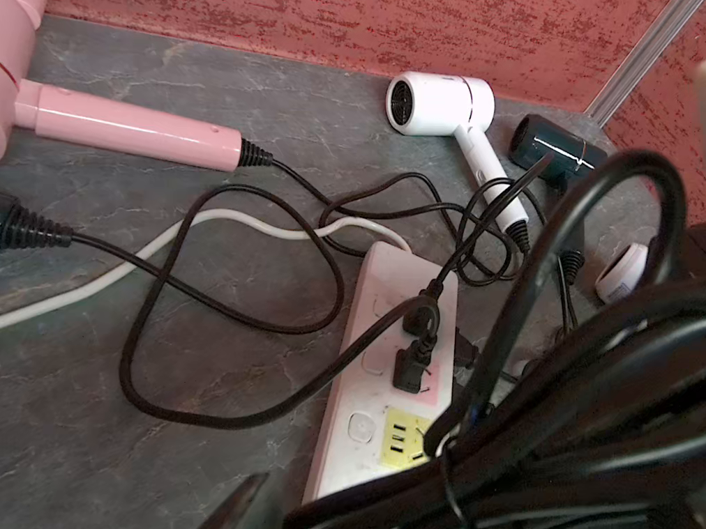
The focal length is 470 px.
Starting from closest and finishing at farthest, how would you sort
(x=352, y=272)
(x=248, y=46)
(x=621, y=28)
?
(x=352, y=272) < (x=248, y=46) < (x=621, y=28)

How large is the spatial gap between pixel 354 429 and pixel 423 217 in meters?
0.23

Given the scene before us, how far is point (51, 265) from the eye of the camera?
0.33 meters

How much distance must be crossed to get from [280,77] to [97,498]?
383mm

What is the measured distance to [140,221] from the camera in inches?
14.41

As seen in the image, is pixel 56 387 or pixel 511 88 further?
pixel 511 88

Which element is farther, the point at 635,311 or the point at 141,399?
the point at 141,399

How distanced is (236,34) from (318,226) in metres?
0.26

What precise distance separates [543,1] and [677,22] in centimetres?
29.4

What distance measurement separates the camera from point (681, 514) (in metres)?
0.07

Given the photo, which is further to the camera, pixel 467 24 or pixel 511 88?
pixel 511 88

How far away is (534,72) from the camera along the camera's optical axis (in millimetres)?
696

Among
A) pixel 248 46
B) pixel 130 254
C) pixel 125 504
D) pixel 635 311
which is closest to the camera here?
pixel 635 311

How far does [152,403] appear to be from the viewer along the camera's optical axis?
0.929 feet

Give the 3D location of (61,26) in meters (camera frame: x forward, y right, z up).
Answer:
(0.449, -0.238, 0.190)

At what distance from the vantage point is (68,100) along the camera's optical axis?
1.149 feet

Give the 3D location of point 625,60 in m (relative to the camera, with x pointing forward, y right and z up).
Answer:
(0.744, 0.489, 0.347)

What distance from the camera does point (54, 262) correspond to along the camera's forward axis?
1.090ft

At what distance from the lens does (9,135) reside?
0.33m

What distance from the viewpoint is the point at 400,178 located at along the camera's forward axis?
465mm

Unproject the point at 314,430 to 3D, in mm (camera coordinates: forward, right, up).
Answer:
(319, -20, -97)

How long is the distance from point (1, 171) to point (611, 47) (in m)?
0.80

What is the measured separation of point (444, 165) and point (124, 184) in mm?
308
